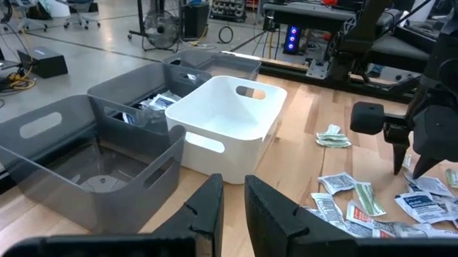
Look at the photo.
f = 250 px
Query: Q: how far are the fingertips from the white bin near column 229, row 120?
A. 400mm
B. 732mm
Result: A
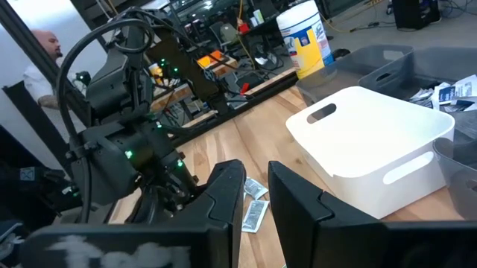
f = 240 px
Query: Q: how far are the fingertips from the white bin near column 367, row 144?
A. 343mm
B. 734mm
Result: A
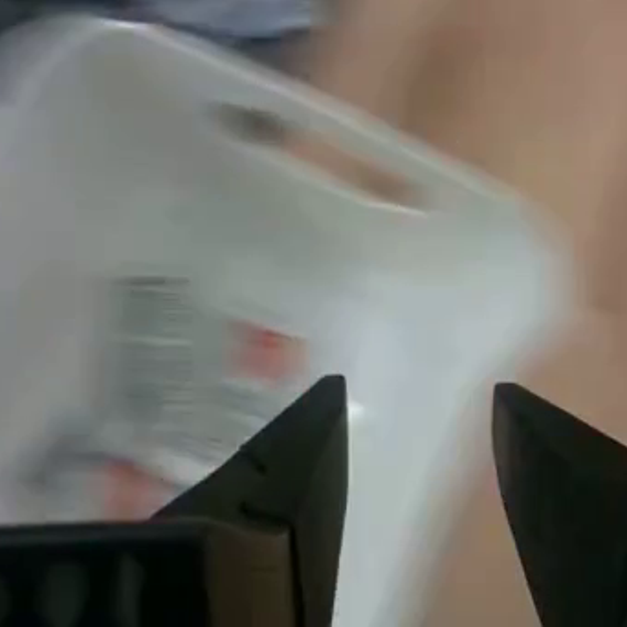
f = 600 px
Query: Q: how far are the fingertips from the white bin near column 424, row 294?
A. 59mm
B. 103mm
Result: B
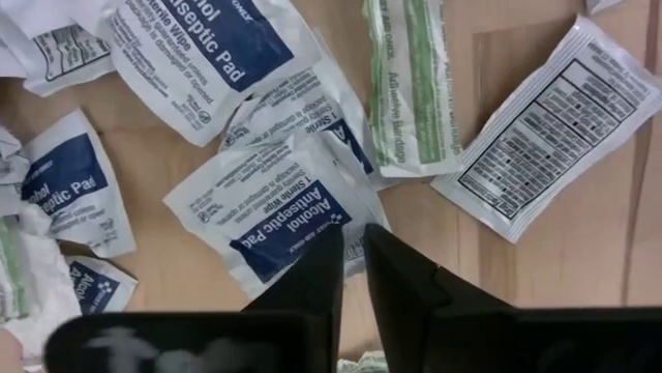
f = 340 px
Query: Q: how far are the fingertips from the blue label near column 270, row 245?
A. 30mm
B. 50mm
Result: A
